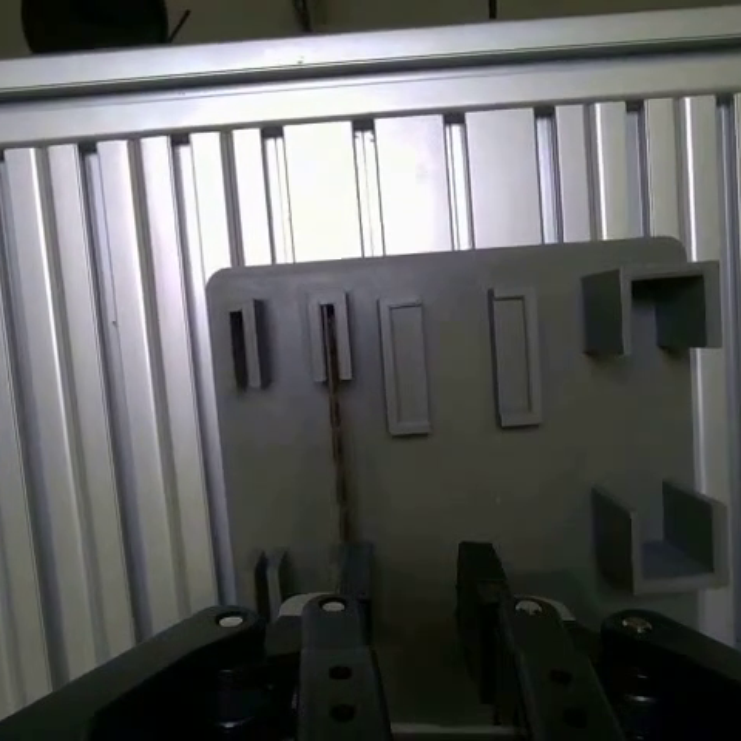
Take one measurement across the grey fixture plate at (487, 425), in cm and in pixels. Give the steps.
Real size: about 20.5 cm
Edge pixels: (226, 503), (691, 467)
Size in pixels = sqrt((691 - 226)^2 + (503 - 467)^2) = 466 px
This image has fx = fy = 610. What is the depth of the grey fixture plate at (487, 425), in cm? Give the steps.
Distance from the camera = focal length * real size / size in pixels = 610 * 20.5 / 466 = 26.8 cm
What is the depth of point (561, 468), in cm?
26.6
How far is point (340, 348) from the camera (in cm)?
23.8
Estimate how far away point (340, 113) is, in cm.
26.0
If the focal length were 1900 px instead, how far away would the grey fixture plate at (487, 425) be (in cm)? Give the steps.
Distance from the camera = focal length * real size / size in pixels = 1900 * 20.5 / 466 = 83.6 cm
